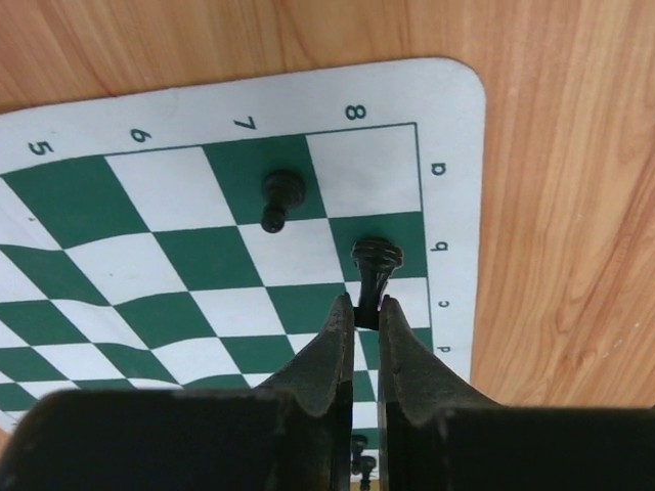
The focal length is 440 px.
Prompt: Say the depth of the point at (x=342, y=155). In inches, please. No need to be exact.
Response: Maybe 6 in.

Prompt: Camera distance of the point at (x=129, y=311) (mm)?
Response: It's roughly 228 mm from the lens.

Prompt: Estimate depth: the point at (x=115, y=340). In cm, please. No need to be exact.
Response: It's 25 cm away.

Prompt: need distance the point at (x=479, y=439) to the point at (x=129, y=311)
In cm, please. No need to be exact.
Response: Best guess: 23 cm.

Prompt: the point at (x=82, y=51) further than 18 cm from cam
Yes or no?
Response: No

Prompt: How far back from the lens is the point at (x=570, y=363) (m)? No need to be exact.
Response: 0.23 m or so.

